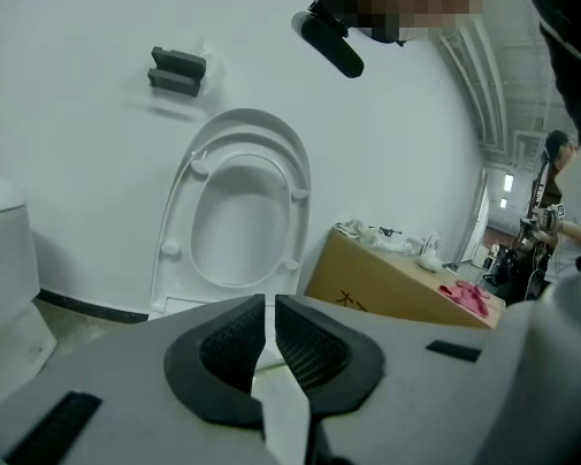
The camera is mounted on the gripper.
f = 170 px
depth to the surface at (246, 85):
47 cm
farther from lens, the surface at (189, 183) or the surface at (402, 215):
The surface at (402, 215)
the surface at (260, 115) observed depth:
40 cm
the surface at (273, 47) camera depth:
43 cm
